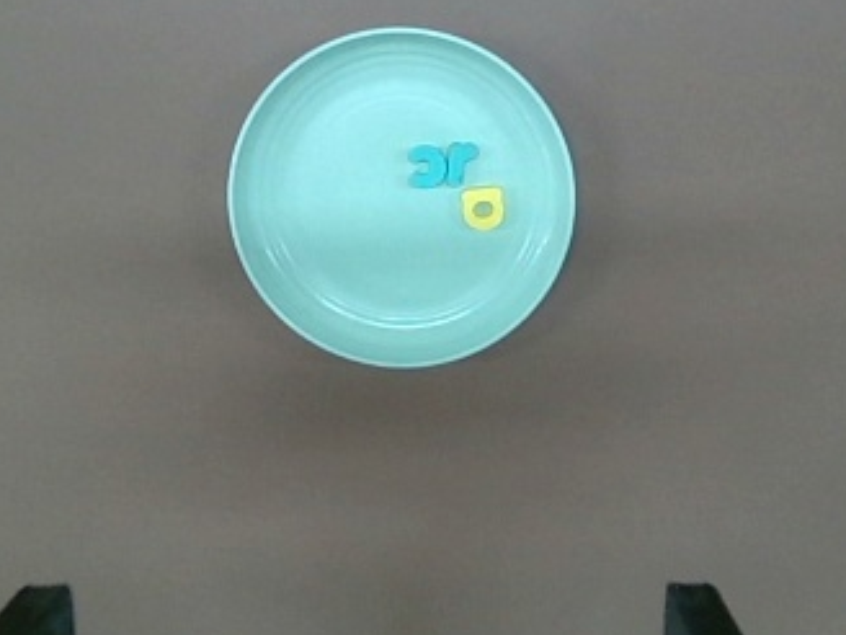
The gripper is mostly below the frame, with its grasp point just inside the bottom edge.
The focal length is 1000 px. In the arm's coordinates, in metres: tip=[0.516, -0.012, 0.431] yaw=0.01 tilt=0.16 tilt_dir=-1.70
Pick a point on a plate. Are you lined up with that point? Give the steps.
Plate: pixel (403, 189)
Going straight down, the gripper lands at: (434, 151)
Offset right in the image ~ -0.018 m
Offset up in the image ~ -0.023 m
Image right, in the arm's axes = (cos(yaw), sin(yaw)) = (cos(0.01), sin(0.01)) = (1.000, 0.010)
Image up, in the arm's axes = (-sin(yaw), cos(yaw)) = (-0.010, 1.000)
Move = offset right * image right + offset up * image up = -0.018 * (1.000, 0.010) + (-0.023) * (-0.010, 1.000) = (-0.018, -0.023) m
New position = tip + move = (0.516, -0.012) + (-0.018, -0.023) = (0.498, -0.035) m
Length of the move = sqrt((-0.018)**2 + (-0.023)**2) = 0.029 m
Lined up (within 0.02 m)? 0.029 >= 0.02, so no
